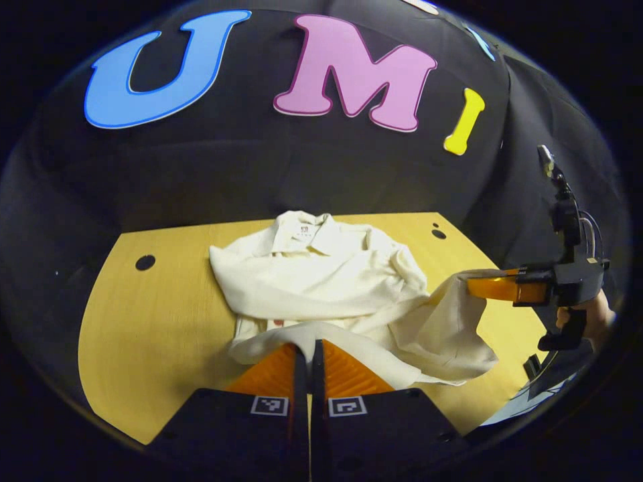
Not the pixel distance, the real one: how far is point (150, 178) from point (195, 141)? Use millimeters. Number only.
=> 142
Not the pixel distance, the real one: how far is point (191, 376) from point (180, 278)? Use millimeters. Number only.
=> 231
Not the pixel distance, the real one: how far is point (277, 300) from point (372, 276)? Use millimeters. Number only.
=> 198
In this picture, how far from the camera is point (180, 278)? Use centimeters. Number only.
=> 36.7
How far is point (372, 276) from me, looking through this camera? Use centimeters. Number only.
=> 42.0
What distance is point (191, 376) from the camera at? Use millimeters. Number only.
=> 216
